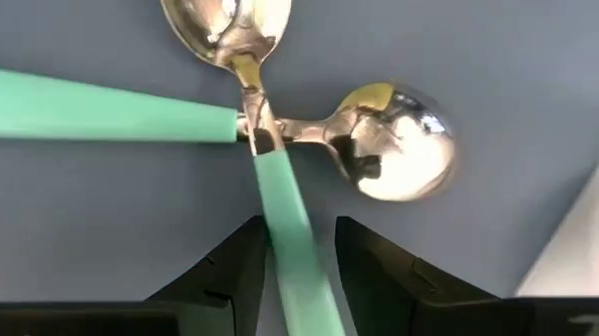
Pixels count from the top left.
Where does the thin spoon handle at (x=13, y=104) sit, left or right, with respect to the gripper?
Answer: Left
